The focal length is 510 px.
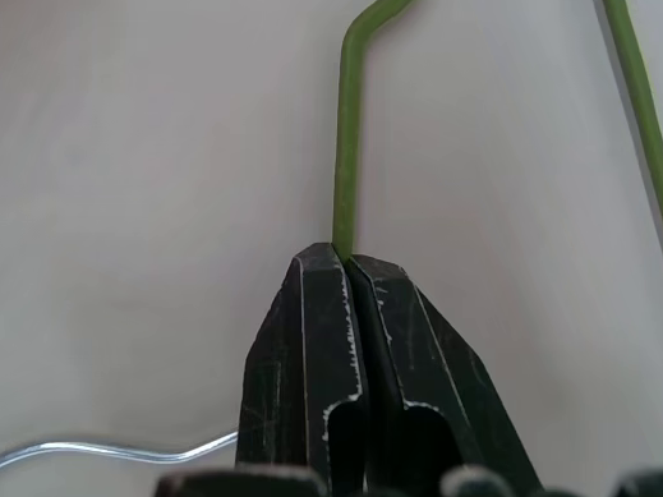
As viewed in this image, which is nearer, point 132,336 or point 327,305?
point 327,305

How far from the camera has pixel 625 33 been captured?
120 mm

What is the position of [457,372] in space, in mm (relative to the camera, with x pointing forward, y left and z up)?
(65, -16, -16)

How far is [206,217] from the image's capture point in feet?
0.354

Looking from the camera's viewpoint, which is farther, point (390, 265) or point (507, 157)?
point (507, 157)

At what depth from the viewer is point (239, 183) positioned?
0.356 feet

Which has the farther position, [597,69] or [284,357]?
[597,69]

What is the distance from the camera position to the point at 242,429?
0.198ft

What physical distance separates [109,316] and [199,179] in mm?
35

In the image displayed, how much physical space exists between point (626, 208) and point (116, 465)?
13.1 cm

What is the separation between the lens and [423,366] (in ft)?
0.210

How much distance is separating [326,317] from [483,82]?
0.252ft

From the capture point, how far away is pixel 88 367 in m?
0.103

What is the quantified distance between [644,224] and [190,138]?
0.110m

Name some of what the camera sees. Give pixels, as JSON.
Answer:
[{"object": "thin green wire hanger", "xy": [344, 122]}, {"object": "thin silvery wire", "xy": [56, 447]}]

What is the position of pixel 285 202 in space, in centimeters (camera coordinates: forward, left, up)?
(10.9, 1.0, 1.0)

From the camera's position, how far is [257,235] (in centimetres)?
10.9

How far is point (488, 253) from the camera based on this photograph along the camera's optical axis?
0.386 ft
